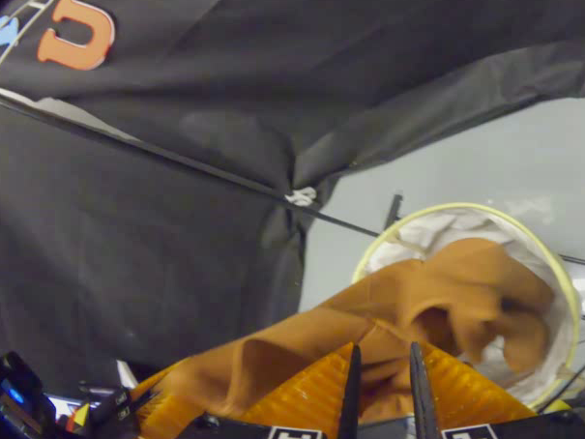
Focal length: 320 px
point [252, 106] distance from lens ... 833 mm
relative depth point [524, 104] wrt point [290, 414] ... 479 mm
3D dist point [290, 414] to point [307, 116] ... 904 mm
estimated depth of point [359, 197] ... 999 mm
camera-to-point [351, 44] distance ... 609 mm
Distance (point [309, 8], point [359, 197]) ... 682 mm
point [309, 8] depth estimate ... 503 mm
depth of point [307, 116] ... 885 mm
